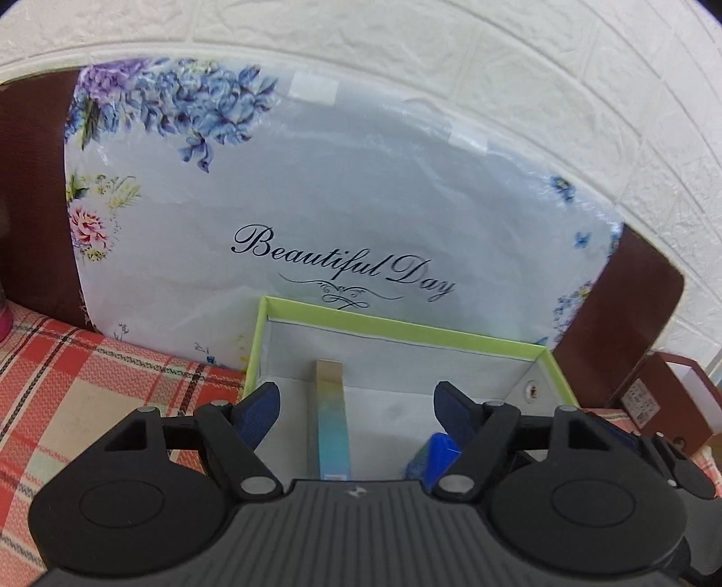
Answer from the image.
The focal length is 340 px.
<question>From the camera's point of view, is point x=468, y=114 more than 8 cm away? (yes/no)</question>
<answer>Yes</answer>
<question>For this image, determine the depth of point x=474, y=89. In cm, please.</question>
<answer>Roughly 19.2 cm</answer>
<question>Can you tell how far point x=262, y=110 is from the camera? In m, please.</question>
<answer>Roughly 0.177 m</answer>
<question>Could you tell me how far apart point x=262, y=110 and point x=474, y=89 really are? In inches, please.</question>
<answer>Roughly 5.8 in</answer>
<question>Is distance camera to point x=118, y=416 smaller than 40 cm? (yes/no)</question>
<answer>Yes</answer>
